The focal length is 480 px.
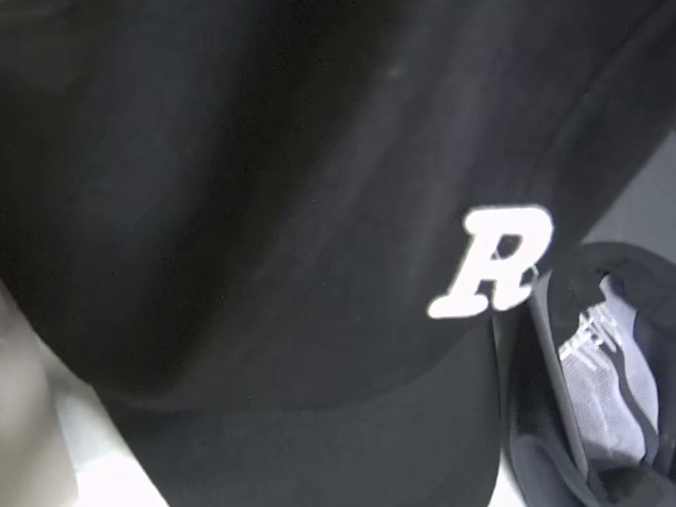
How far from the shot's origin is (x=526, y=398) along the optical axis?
235 mm

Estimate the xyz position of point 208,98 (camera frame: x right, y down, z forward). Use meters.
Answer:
(-0.019, -0.021, 0.067)

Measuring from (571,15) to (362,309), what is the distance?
5.6 centimetres

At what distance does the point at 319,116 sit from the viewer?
0.214ft

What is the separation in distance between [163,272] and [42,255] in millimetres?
25

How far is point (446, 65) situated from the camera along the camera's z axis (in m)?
0.07

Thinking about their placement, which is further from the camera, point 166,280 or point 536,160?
point 536,160

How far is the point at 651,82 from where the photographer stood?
10.7 centimetres

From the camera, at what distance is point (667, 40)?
100mm

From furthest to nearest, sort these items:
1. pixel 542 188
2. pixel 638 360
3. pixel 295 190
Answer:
pixel 638 360 → pixel 542 188 → pixel 295 190

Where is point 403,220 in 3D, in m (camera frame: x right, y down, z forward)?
(0.010, -0.005, 0.090)

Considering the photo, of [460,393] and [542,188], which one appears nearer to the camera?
[542,188]

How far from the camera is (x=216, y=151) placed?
0.07 meters

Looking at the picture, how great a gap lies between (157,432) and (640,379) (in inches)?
10.24

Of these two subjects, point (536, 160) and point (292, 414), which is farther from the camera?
point (292, 414)

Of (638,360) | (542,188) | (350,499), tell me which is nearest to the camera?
(542,188)

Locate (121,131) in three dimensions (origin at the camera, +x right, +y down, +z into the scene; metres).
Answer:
(-0.032, -0.017, 0.068)

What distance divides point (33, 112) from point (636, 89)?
0.11 m

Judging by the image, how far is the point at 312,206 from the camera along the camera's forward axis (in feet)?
0.23

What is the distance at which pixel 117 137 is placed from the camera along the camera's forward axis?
0.223ft

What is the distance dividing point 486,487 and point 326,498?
81mm

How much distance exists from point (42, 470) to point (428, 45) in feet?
0.40

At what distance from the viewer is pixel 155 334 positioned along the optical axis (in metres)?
0.09
